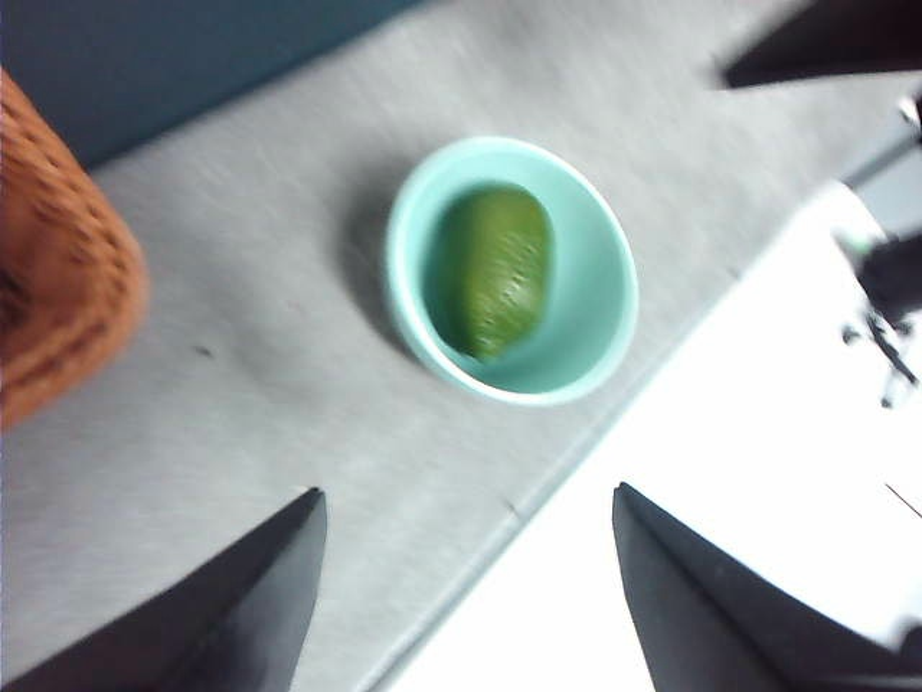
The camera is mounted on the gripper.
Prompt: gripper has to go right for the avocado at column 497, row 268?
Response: yep

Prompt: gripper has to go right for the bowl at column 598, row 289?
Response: yep

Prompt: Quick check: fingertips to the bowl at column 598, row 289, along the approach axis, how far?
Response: 21 cm ahead.

